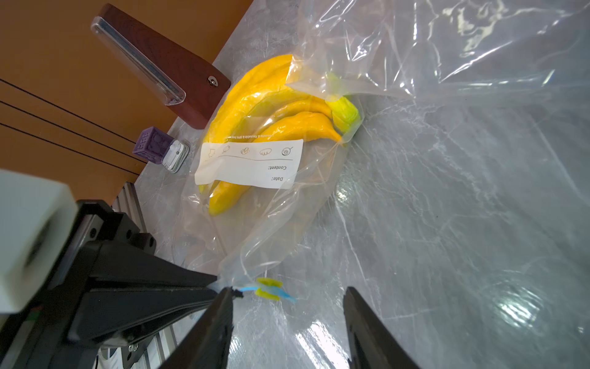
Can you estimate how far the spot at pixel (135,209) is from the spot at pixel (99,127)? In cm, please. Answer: Around 19.8 cm
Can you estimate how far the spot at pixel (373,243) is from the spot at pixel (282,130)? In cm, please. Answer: Around 13.6 cm
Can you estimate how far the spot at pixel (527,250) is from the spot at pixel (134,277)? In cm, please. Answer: Around 24.3 cm
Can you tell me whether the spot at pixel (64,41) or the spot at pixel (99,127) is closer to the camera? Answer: The spot at pixel (64,41)
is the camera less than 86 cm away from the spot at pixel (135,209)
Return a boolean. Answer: True
